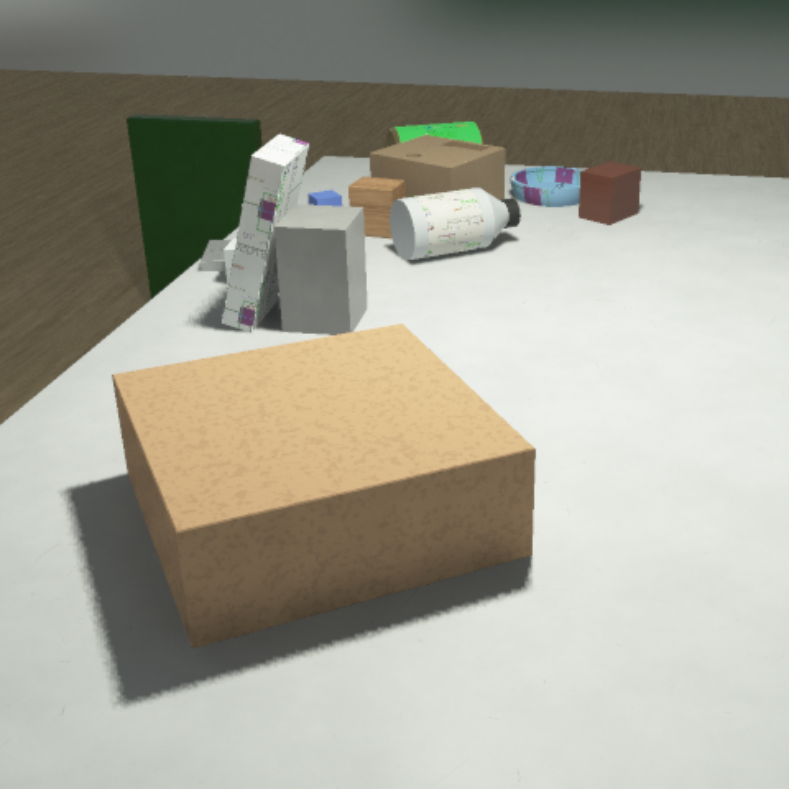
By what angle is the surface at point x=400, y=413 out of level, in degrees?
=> 0
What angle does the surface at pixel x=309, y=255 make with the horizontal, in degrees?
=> 90
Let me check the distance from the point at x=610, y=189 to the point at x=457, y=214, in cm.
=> 20.2
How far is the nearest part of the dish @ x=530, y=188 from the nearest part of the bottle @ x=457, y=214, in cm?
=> 11.4
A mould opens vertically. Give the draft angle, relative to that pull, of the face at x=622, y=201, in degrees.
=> 0
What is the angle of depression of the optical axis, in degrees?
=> 26
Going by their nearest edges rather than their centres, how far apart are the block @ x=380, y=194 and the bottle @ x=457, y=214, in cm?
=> 3.2
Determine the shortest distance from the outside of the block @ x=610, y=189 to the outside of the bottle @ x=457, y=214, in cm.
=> 10.8
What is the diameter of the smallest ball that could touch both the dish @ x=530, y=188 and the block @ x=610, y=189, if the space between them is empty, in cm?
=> 2.4
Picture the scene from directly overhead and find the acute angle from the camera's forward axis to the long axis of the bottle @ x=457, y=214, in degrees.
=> 67
